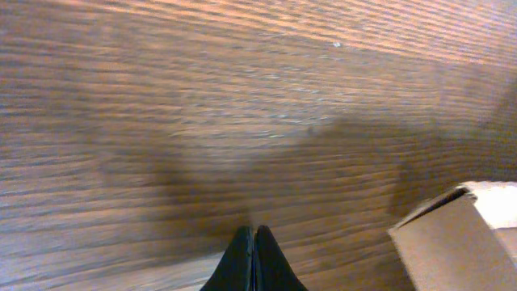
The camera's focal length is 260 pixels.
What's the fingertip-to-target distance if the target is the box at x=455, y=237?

75 mm

